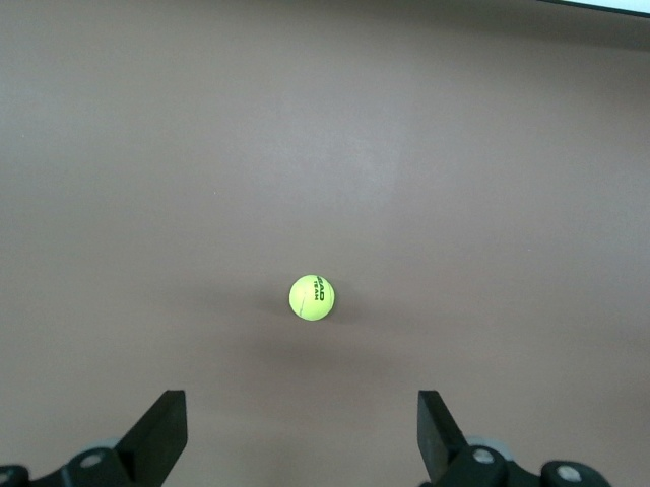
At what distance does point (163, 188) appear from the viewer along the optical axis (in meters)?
0.60

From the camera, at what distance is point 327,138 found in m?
0.59

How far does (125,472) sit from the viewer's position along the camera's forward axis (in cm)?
10.1

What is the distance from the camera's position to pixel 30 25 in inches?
22.88

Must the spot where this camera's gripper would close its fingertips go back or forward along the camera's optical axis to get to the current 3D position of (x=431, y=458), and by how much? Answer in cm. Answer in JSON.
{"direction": "back", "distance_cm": 3.2}

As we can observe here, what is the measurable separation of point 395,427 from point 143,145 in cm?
59.1

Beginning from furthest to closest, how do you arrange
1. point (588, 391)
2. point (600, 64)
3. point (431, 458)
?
point (588, 391) → point (600, 64) → point (431, 458)

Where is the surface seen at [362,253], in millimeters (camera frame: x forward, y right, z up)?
(608, 52, -8)

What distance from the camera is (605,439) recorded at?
625mm

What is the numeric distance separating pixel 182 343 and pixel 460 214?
0.48 meters

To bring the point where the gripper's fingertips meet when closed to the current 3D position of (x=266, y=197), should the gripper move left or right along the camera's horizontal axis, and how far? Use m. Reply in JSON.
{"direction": "left", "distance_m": 0.083}

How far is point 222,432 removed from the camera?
63.2 centimetres

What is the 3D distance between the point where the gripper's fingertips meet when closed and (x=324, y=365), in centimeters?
47.4

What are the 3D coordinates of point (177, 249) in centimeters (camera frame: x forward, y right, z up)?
(60.9, -23.4, -0.2)

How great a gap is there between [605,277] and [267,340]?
534 mm

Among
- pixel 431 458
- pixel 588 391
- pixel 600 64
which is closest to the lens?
pixel 431 458

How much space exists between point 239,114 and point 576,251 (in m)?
0.56

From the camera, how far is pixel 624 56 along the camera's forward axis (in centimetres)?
57.4

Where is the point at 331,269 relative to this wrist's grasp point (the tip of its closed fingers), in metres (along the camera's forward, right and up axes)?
(0.446, 0.016, 0.029)

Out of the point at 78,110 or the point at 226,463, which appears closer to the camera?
the point at 78,110

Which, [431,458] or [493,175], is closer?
[431,458]

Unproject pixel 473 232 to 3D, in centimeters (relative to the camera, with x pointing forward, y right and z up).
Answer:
(60.1, 22.3, 2.3)

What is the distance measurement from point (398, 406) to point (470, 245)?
0.915ft

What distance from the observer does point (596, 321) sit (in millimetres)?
610

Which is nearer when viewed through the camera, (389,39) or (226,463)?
(389,39)

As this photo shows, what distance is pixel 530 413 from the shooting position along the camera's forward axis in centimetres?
62.3

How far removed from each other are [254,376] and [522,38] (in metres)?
0.66
